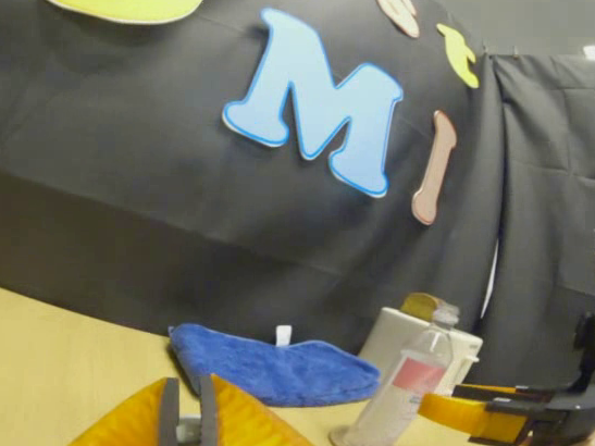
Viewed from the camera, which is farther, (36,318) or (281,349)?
(281,349)

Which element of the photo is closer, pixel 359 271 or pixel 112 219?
pixel 112 219

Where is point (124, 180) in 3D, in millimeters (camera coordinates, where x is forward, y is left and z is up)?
(446, 242, 72)

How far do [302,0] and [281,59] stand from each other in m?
0.217

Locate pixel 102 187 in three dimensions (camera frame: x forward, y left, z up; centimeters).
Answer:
(42.9, 26.9, 5.9)

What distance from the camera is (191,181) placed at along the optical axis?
1.654 feet

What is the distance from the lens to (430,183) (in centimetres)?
82.0

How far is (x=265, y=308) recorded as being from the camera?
587 millimetres

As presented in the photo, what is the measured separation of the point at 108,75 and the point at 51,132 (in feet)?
0.436

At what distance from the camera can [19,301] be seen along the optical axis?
1.150 feet

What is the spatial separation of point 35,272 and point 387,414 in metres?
0.504

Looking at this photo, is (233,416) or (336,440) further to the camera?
(336,440)

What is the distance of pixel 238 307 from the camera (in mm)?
559

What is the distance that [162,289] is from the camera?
48.8 cm

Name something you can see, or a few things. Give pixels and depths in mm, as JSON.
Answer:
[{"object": "bottle", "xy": [397, 385], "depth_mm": 322}]

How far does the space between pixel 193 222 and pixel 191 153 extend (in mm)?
120

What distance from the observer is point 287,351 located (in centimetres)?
54.6

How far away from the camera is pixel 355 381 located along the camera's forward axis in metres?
0.518
